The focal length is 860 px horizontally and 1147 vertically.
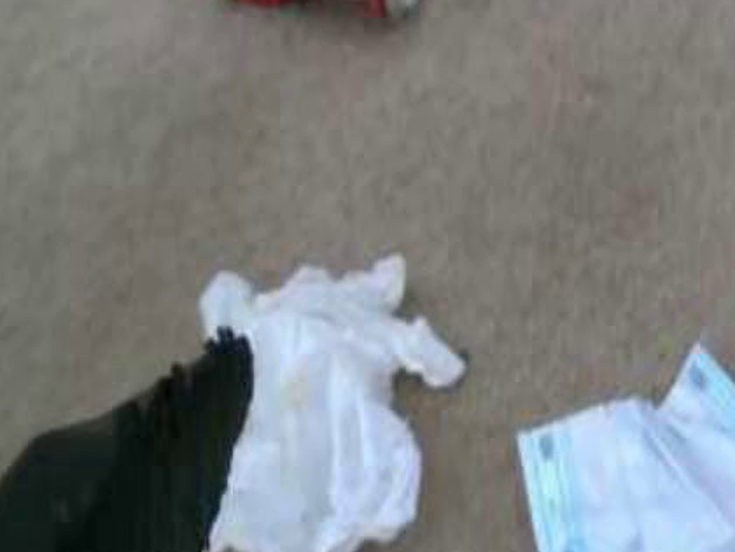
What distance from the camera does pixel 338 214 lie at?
0.39 metres

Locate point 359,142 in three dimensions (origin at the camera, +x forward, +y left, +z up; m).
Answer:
(0.406, 0.001, 0.045)

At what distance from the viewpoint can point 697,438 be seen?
0.28 m

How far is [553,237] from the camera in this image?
13.68 inches

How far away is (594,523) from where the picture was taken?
0.28m

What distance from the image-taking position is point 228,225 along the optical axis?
40.2 cm

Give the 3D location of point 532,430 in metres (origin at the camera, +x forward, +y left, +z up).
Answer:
(0.299, -0.060, -0.041)

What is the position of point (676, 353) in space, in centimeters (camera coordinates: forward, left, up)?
(30.6, -11.6, -2.1)

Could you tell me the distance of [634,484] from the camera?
27.6cm

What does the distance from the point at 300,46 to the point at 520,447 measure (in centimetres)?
21.8

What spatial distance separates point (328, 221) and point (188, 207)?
0.228ft

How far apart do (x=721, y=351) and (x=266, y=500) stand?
0.17 metres

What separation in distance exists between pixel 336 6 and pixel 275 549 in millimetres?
230

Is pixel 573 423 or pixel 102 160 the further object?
pixel 102 160

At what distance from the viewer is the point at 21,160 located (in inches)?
18.32

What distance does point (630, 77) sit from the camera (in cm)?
37.8

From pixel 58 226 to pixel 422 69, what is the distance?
178mm

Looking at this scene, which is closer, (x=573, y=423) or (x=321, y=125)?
(x=573, y=423)

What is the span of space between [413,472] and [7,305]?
0.693ft

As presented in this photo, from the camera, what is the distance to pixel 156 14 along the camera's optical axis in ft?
1.62

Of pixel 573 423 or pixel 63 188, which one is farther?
pixel 63 188
